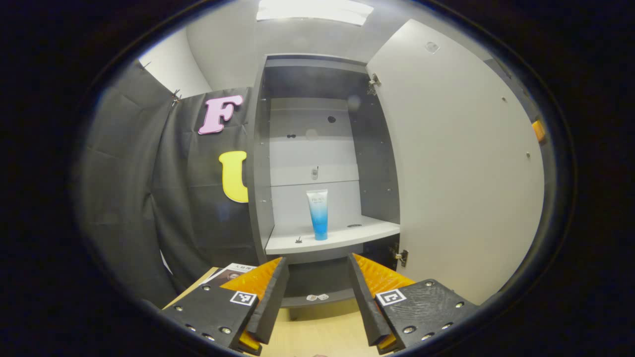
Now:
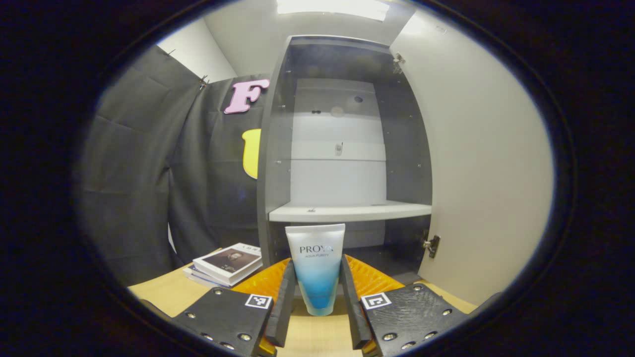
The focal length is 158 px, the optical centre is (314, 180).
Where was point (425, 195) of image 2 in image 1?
[394, 214]
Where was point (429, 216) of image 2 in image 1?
[399, 234]
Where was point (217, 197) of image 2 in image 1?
[202, 221]
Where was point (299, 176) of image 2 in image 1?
[280, 201]
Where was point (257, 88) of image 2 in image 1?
[230, 105]
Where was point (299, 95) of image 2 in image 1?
[274, 118]
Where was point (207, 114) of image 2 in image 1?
[181, 135]
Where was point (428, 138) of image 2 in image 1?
[398, 166]
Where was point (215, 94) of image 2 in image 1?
[187, 112]
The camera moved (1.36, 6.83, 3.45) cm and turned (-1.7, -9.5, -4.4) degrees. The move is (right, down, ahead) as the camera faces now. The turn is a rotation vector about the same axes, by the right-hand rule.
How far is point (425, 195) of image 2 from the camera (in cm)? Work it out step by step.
Same point in image 1: (394, 214)
Lens distortion: too large to triangulate
Depth by eye ≈ 26.1 cm
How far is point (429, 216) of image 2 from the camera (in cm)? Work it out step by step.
Same point in image 1: (399, 234)
Lens distortion: too large to triangulate
Depth by eye ≈ 23.5 cm
